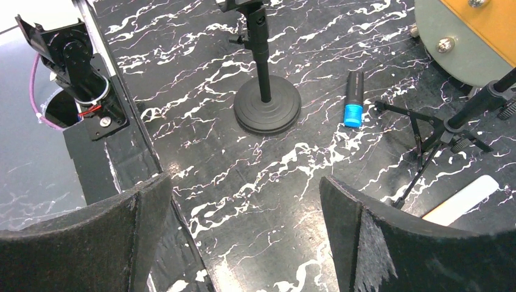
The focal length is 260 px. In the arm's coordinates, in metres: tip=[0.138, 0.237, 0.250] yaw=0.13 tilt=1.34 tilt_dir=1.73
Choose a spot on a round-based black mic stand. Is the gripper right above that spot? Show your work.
Round-based black mic stand: pixel (268, 97)
Going straight down, the gripper lands at: (271, 238)
Gap right in the image ≈ 0.003 m
Gap up in the image ≈ 0.203 m
Image right, in the arm's axes = (cos(yaw), sin(yaw)) = (cos(0.13), sin(0.13)) = (0.992, 0.130)
Image up, in the arm's axes = (-sin(yaw), cos(yaw)) = (-0.130, 0.992)
Move = gap right × image right + gap up × image up = 0.003 × (0.992, 0.130) + 0.203 × (-0.130, 0.992) = (-0.023, 0.202) m
New position = tip + move = (0.138, 0.237) + (-0.023, 0.202) = (0.115, 0.439) m
Length of the move = √((-0.023)² + 0.202²) = 0.203 m
Lined up (within 0.02 m)? 0.203 ≥ 0.02, so no
